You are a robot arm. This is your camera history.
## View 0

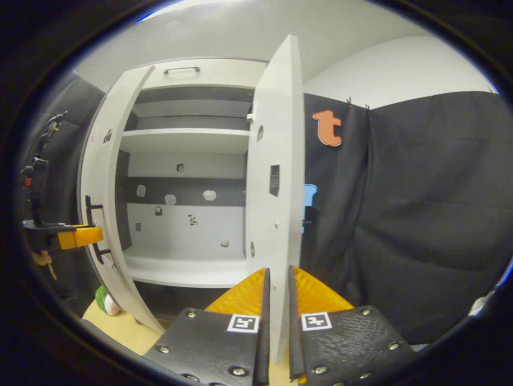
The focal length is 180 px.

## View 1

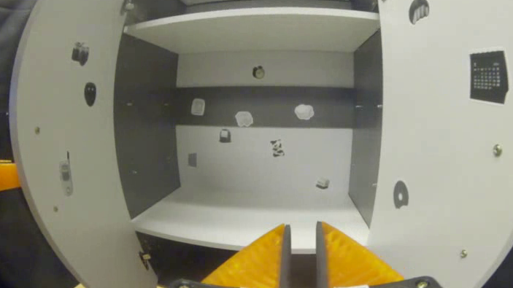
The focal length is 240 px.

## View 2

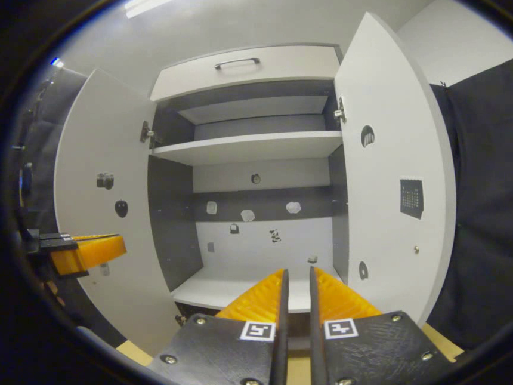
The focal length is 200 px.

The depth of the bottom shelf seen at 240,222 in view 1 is 50.2 cm.
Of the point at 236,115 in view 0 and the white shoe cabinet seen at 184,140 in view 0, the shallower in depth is the white shoe cabinet seen at 184,140 in view 0.
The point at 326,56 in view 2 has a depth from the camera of 35.6 cm.
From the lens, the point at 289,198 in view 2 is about 64.5 cm away.
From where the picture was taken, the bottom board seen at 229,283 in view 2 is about 55.8 cm away.
